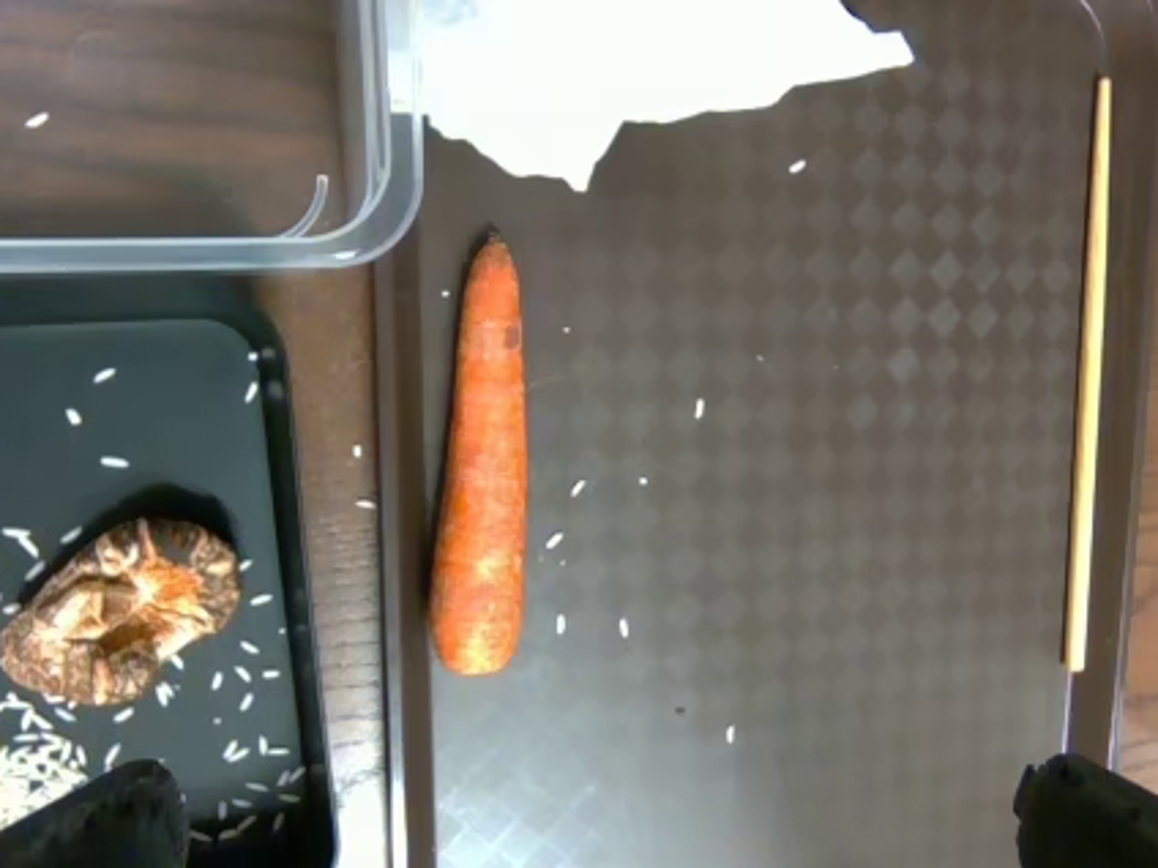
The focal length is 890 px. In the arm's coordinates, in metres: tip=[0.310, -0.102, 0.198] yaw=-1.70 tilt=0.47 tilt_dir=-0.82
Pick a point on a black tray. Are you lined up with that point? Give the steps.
Black tray: at (36, 331)
Going straight down, the gripper lands at: (411, 537)
Offset right in the picture ~ -0.104 m
Offset up in the picture ~ 0.063 m
Picture right, in the arm's axes = (cos(yaw), sin(yaw)) = (cos(-1.70), sin(-1.70)) = (-0.129, -0.992)
Picture up, in the arm's axes = (-sin(yaw), cos(yaw)) = (0.992, -0.129)
Move = offset right * picture right + offset up * picture up = -0.104 * (-0.129, -0.992) + 0.063 * (0.992, -0.129) = (0.076, 0.095) m
Target = tip + move = (0.310, -0.102) + (0.076, 0.095) = (0.386, -0.007) m
Length of the move = sqrt(0.076**2 + 0.095**2) = 0.122 m
Lined up (within 0.02 m)? 0.122 >= 0.02, so no
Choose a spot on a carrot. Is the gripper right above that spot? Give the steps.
Carrot: at (479, 547)
Going straight down, the gripper lands at: (411, 537)
Offset right in the picture ~ 0.018 m
Offset up in the picture ~ -0.001 m
Picture right, in the arm's axes = (cos(yaw), sin(yaw)) = (cos(-1.70), sin(-1.70)) = (-0.129, -0.992)
Picture up, in the arm's axes = (-sin(yaw), cos(yaw)) = (0.992, -0.129)
Move = offset right * picture right + offset up * picture up = 0.018 * (-0.129, -0.992) + (-0.001) * (0.992, -0.129) = (-0.003, -0.018) m
Target = tip + move = (0.310, -0.102) + (-0.003, -0.018) = (0.307, -0.120) m
Length of the move = sqrt((-0.003)**2 + (-0.018)**2) = 0.018 m
Lined up (within 0.02 m)? 0.018 < 0.02, so yes
